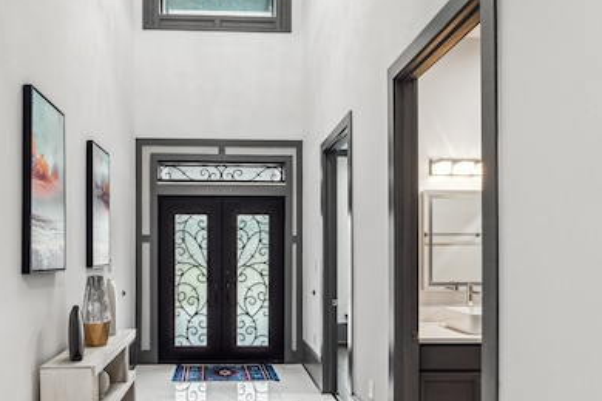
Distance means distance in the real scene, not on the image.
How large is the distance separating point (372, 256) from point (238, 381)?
2731 millimetres

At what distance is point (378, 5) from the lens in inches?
139

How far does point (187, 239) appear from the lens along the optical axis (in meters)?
6.44

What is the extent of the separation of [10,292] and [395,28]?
2488 mm

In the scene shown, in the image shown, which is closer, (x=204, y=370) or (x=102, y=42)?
(x=102, y=42)

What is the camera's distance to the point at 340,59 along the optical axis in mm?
4687

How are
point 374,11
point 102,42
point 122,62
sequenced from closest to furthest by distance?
point 374,11 → point 102,42 → point 122,62

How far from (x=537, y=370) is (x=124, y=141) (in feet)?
16.1

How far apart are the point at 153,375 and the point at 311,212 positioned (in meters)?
2.48

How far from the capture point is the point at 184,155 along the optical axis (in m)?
6.47

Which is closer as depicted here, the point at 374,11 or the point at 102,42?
the point at 374,11

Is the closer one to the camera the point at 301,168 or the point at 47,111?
the point at 47,111

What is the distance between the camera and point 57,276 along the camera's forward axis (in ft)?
10.5

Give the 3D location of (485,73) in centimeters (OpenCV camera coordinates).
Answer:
(67, -47, 214)

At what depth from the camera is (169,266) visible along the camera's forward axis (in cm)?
637

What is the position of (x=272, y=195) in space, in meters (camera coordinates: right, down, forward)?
(-0.36, -0.06, 6.59)

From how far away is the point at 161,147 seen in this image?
6.42 metres

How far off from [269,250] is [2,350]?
438 centimetres

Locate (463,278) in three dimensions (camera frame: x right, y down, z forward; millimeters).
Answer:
(1237, 608, 4328)

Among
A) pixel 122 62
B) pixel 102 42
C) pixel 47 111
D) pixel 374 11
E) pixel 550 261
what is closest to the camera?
pixel 550 261

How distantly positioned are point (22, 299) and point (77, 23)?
2.17 m

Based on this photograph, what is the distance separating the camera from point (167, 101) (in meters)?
6.48

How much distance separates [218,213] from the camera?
6501 millimetres
